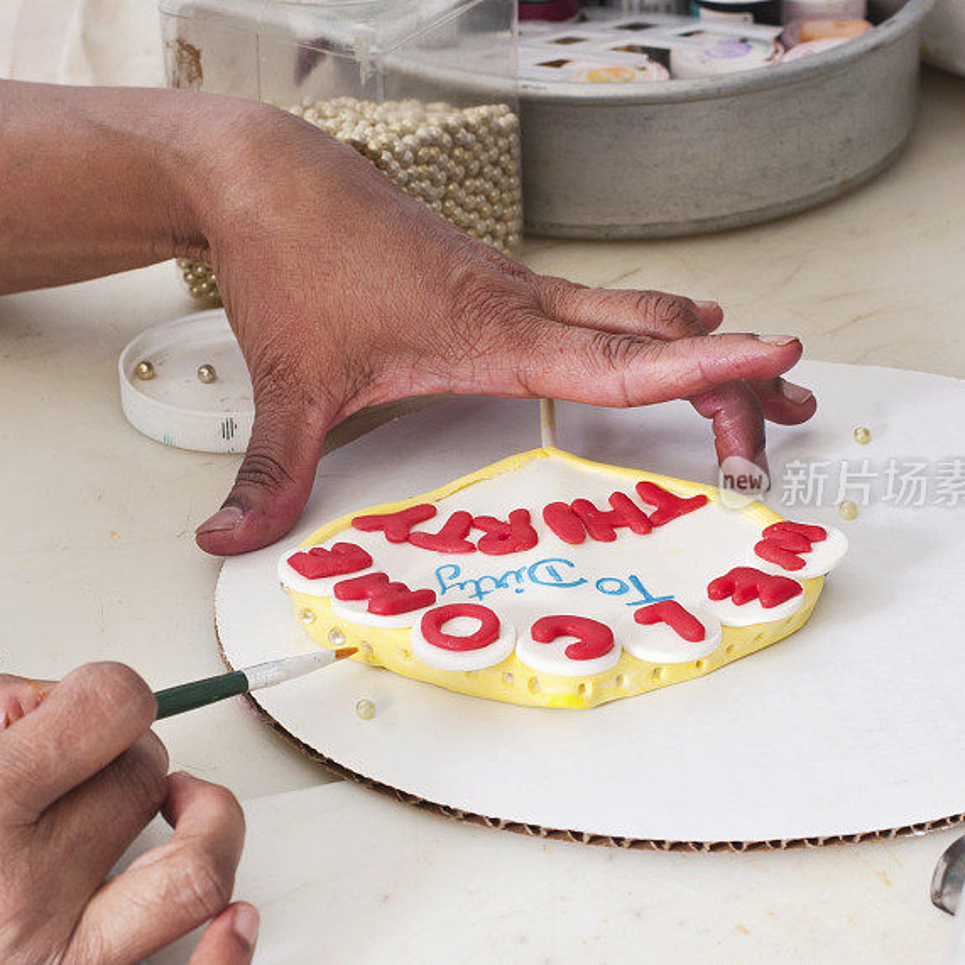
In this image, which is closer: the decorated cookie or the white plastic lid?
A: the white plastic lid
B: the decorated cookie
B
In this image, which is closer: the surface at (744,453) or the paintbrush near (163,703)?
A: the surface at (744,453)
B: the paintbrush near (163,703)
B
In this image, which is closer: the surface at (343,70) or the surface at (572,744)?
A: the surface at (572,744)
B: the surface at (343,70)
A
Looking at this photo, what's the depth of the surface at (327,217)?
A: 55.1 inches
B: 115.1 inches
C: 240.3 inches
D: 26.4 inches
D
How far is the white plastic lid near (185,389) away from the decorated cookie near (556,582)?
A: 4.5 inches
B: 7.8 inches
B
